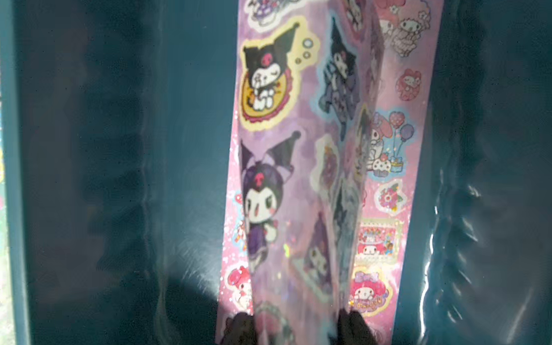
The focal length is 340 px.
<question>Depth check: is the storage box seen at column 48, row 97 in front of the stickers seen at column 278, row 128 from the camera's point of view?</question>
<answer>nope</answer>
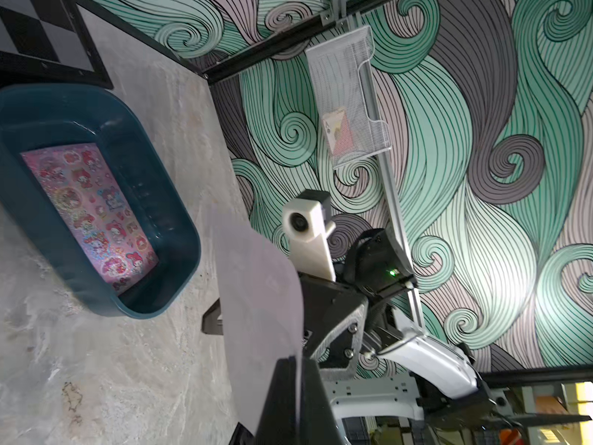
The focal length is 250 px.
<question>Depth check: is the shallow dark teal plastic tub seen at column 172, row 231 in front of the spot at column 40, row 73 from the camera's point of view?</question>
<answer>nope</answer>
